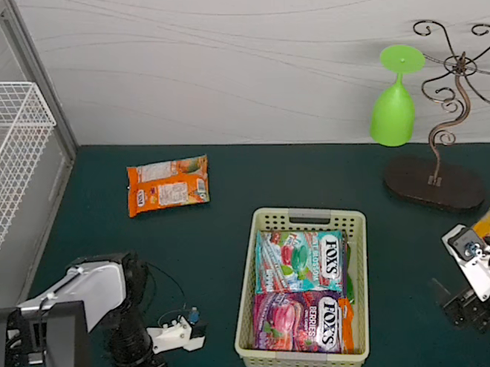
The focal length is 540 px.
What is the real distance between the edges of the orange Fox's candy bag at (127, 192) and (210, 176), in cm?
17.4
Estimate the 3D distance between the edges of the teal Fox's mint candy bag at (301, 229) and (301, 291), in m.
0.120
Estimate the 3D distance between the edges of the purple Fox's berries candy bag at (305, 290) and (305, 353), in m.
0.108
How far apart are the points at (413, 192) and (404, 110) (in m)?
0.229
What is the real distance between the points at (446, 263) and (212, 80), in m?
0.703
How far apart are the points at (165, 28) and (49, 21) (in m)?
0.212
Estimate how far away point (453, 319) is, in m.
0.711
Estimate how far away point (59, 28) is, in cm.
102.9
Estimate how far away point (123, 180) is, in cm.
117.3
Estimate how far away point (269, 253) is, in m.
0.982
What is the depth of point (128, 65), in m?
1.097
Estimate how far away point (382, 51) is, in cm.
92.0
